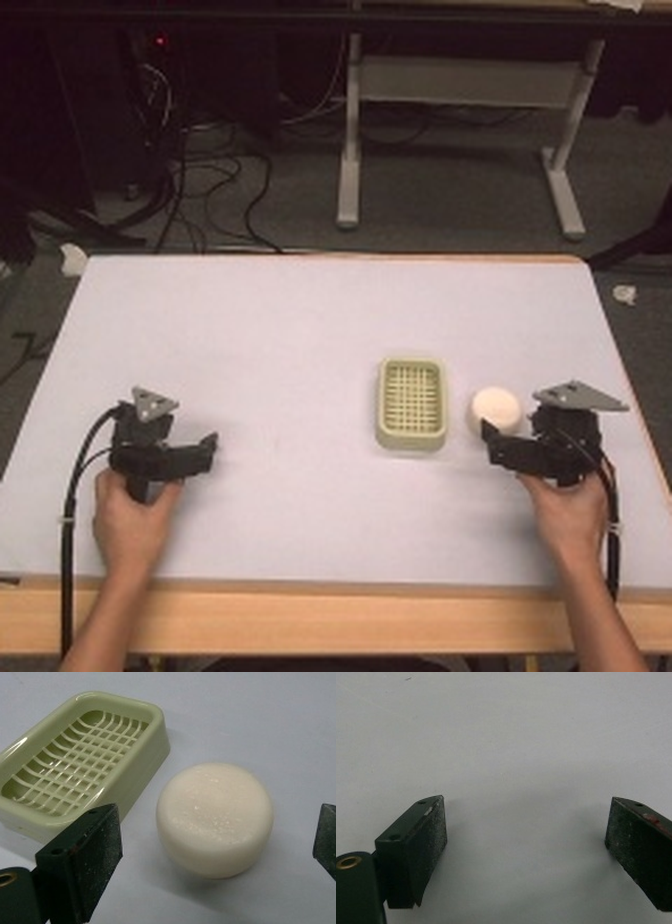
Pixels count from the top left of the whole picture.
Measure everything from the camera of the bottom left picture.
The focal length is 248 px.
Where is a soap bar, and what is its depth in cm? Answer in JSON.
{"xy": [215, 819], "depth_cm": 12.7}
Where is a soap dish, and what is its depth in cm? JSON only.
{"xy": [73, 765], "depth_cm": 18.0}
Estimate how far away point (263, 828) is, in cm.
12.6
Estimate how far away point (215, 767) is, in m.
0.147
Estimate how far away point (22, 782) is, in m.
0.167
